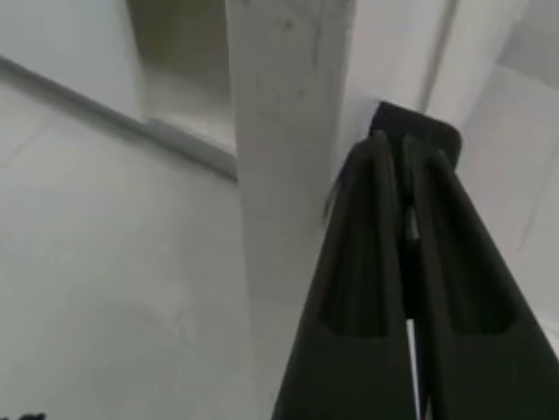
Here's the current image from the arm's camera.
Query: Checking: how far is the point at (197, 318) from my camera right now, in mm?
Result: 807
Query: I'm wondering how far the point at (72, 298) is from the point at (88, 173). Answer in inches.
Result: 7.9
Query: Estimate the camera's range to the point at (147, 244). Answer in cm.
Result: 86.9
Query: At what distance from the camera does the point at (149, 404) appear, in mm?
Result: 755
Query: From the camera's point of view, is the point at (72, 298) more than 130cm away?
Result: nope
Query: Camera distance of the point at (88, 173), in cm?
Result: 94.1
